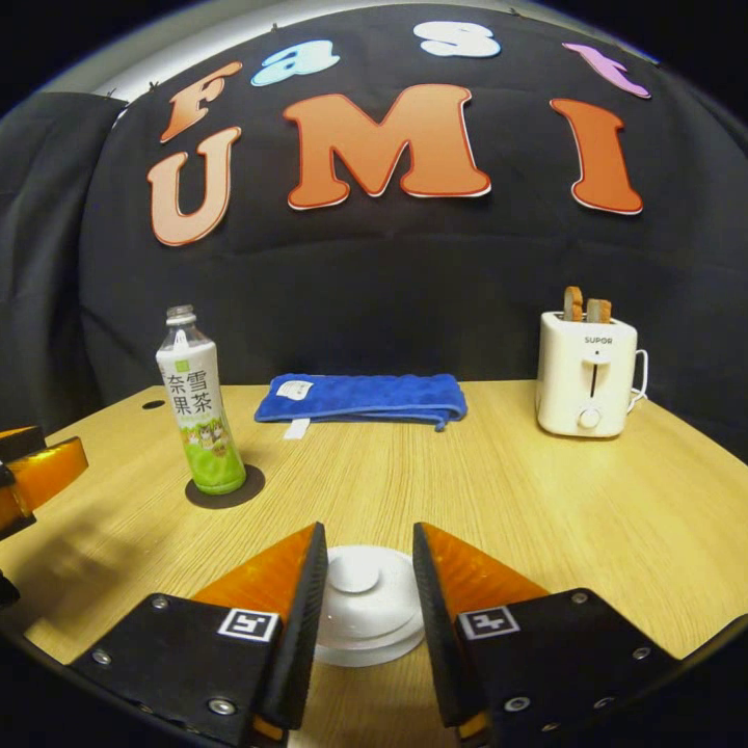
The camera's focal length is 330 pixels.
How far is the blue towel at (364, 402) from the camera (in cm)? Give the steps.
Real size ≈ 32.3 cm
Edges: (262, 402), (464, 402)
Apparent size = 464 - 262 = 202 px
Depth = focal length · real size / apparent size = 330 · 32.3 / 202 = 52.8 cm
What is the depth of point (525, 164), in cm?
42.2
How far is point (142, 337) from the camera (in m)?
0.635
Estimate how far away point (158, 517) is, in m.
0.252
